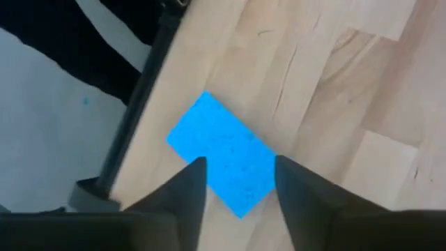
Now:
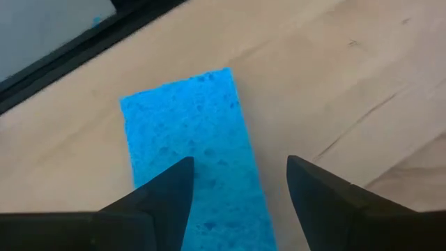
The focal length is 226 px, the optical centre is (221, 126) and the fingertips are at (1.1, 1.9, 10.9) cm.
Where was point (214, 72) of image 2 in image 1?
[202, 98]
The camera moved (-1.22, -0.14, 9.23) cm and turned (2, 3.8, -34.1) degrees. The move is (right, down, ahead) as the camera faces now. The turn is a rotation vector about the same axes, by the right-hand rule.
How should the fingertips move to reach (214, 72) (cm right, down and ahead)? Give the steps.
Match in image 1: (202, 98)
Lens distortion: small
With the camera's turn undone = (202, 98) rotated by (-2, -3.8, 34.1) degrees = (205, 95)
Parallax in y = 95 - 72 = 23 px
Pixels from centre = 95 - 126 = -31 px
Depth = (focal length * move down - pixels from centre * move ahead) / parallax = (226 * (-0.14) - (-31) * 9.23) / 23 = (-31.64 - (-286.13)) / 23 = 254.49 / 23 = 11.1 cm
Right of the camera = (x - centre x) * depth / focal length = (214 - 221) * 11.1 / 226 = -0.3 cm
Down from the camera = (y - centre y) * depth / focal length = (72 - 126) * 11.1 / 226 = -2.7 cm
Offset = (right, down, depth) - fingertips = (-0.3, -2.7, 11.1) - (1.1, 1.9, 10.9) = (-1.4, -4.6, 0.2) cm
Between the fingers? no
